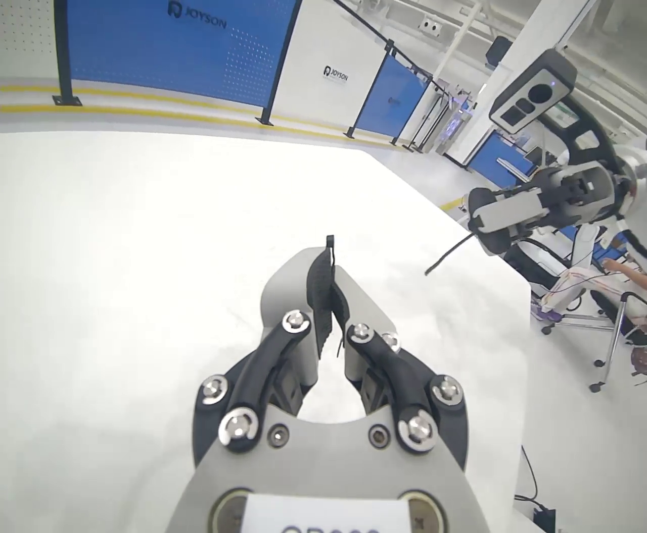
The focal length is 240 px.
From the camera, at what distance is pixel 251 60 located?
6.511 ft

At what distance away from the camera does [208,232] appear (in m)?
0.26

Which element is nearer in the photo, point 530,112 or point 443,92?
point 530,112

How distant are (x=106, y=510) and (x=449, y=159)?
18.620 ft

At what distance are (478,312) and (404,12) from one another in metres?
5.36

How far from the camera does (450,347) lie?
28.7 cm

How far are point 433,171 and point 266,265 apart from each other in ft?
14.09

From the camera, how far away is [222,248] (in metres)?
0.25

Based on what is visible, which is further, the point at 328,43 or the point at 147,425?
the point at 328,43

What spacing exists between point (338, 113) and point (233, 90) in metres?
1.47

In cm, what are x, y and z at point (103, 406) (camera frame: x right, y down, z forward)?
(-12.8, 8.0, 12.9)

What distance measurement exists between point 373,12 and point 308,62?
2327 millimetres

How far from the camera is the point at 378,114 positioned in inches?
138.94

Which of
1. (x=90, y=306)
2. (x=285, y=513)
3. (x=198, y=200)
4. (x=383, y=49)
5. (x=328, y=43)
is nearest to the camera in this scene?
(x=285, y=513)

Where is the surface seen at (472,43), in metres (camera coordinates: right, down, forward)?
(2.388, -3.712, 3.683)

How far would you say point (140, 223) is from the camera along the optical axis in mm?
229

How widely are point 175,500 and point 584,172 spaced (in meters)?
0.34

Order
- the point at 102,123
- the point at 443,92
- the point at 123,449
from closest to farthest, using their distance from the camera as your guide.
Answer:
the point at 123,449 < the point at 102,123 < the point at 443,92

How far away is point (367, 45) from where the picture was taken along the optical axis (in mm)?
2629

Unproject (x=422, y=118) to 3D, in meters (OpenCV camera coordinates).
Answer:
(1.638, -2.579, 4.095)

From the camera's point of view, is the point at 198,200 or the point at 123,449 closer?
the point at 123,449

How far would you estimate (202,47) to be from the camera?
168.9cm

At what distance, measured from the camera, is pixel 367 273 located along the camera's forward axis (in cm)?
32.0
